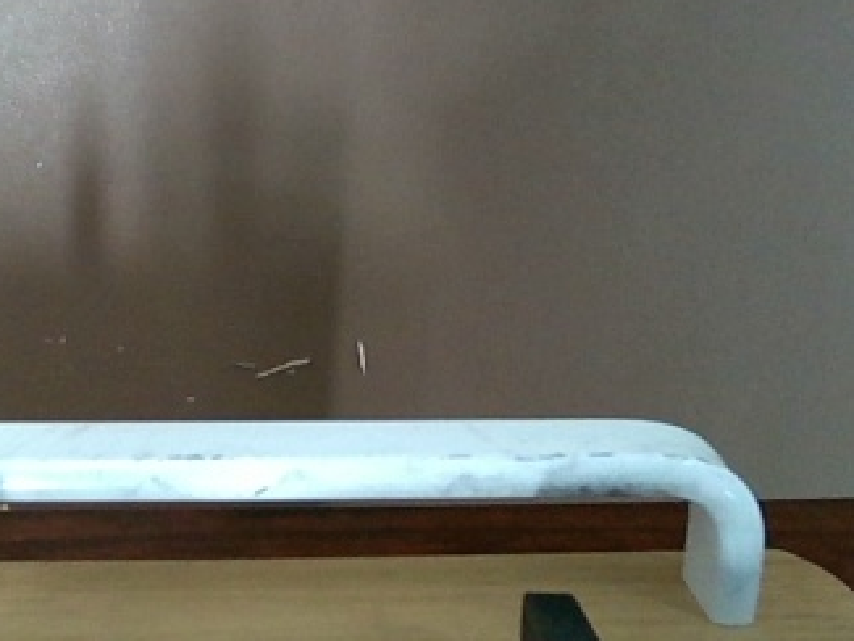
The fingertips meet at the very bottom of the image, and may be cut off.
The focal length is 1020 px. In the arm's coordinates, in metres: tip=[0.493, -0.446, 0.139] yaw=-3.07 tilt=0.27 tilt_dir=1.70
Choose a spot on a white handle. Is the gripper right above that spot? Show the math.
White handle: at (224, 463)
Going straight down, the gripper lands at: (220, 619)
Gap right in the image ~ 0.002 m
Gap up in the image ~ 0.029 m
Image right, in the arm's axes = (cos(yaw), sin(yaw)) = (cos(-3.07), sin(-3.07)) = (-0.997, -0.072)
Image up, in the arm's axes = (-sin(yaw), cos(yaw)) = (0.072, -0.997)
Move = gap right * image right + gap up * image up = 0.002 * (-0.997, -0.072) + 0.029 * (0.072, -0.997) = (0.000, -0.029) m
New position = tip + move = (0.493, -0.446) + (0.000, -0.029) = (0.493, -0.475) m
Length of the move = sqrt(0.000**2 + (-0.029)**2) = 0.029 m
Lined up (within 0.02 m)? 0.029 >= 0.02, so no
